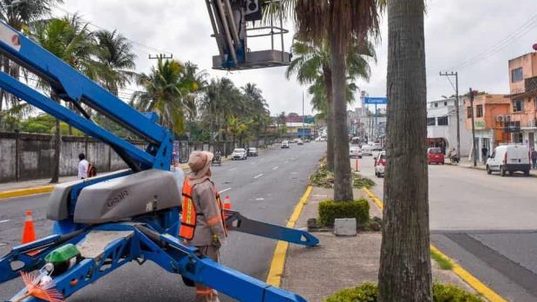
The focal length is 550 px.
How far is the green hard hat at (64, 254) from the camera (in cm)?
463.3
